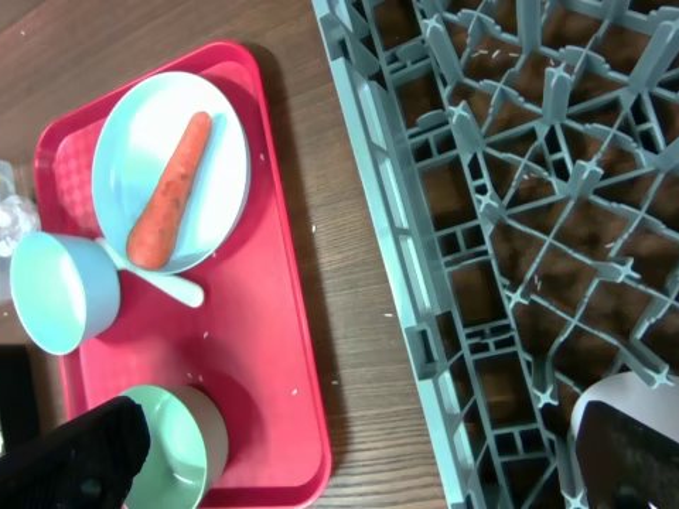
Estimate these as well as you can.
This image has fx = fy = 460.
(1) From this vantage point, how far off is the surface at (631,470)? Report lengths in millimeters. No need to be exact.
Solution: 74 millimetres.
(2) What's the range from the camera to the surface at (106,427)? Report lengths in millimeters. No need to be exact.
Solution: 83 millimetres.
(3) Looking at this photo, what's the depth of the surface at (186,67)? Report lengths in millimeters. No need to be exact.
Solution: 432 millimetres.
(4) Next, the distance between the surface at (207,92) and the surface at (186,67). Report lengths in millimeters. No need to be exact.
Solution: 41 millimetres.
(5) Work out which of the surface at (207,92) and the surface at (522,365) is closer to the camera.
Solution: The surface at (522,365).
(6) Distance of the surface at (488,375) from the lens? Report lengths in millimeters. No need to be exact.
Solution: 320 millimetres.
